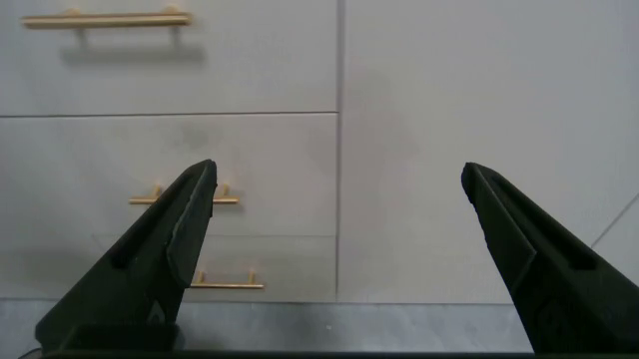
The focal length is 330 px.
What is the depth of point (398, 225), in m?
0.545
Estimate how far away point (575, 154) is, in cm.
43.3
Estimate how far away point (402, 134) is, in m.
0.410
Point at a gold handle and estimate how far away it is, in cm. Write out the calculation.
Location: (172, 18)
Edge pixels: (22, 20), (191, 15)
Size in pixels = √((191 − 22)² + (20 − 15)²) = 169 px
Physical size ≈ 14.7 cm
Distance = focal length × physical size ÷ size in pixels = 330 × 14.7 ÷ 169 = 28.7 cm
